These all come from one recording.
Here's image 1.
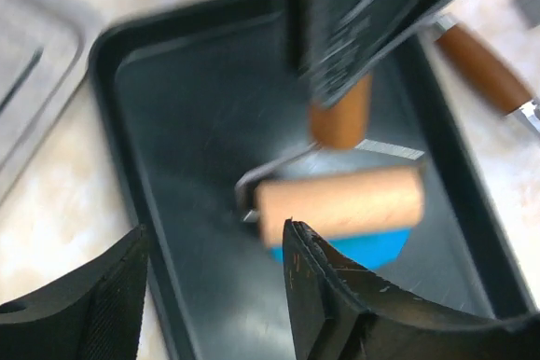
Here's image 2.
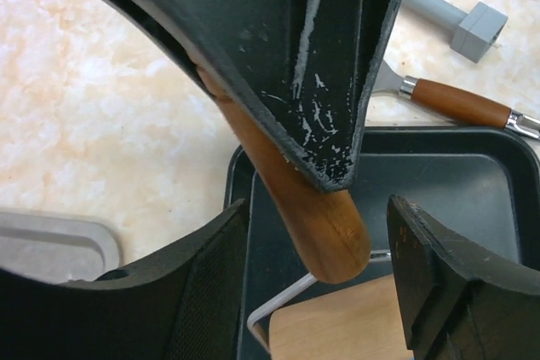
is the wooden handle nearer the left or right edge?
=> right
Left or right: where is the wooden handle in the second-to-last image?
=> right
